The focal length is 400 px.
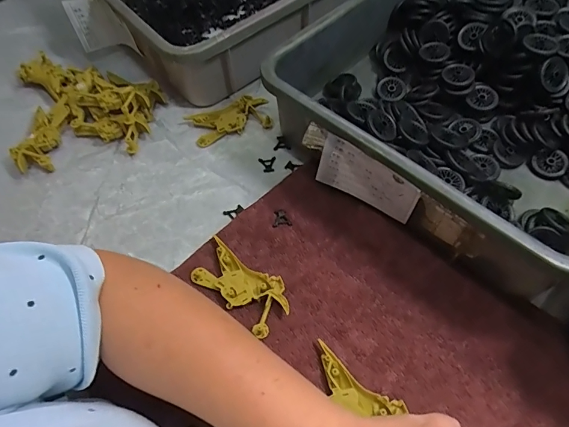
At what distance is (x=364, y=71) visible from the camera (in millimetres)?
554

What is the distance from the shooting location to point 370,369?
34.4cm

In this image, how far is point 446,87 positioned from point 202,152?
314 mm

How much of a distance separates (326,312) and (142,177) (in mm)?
272

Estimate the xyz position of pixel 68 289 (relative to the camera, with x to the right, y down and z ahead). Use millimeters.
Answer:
(-138, 49, 253)

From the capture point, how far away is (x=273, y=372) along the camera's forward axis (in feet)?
0.864

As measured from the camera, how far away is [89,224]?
45.2 centimetres

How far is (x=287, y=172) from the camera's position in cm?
46.6

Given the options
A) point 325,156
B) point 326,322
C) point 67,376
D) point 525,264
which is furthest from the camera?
point 325,156

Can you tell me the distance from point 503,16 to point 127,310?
1.708 ft

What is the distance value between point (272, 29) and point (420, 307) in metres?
0.374

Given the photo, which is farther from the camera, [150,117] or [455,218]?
[150,117]

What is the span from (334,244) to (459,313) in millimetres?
132

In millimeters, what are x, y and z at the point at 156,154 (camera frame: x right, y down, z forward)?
(-161, -74, 498)

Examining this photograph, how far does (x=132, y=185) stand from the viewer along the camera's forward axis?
47.5 cm

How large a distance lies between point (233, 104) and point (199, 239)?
0.195 m

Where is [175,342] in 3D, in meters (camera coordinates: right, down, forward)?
(-0.071, 0.084, 0.256)

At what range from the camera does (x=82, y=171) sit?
49.3cm

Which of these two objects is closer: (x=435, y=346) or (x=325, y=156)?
(x=435, y=346)

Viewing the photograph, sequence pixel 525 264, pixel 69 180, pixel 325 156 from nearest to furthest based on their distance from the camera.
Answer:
1. pixel 525 264
2. pixel 325 156
3. pixel 69 180

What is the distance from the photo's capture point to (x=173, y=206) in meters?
0.451

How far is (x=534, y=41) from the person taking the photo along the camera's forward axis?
0.443 metres

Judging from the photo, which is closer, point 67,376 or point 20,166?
point 67,376
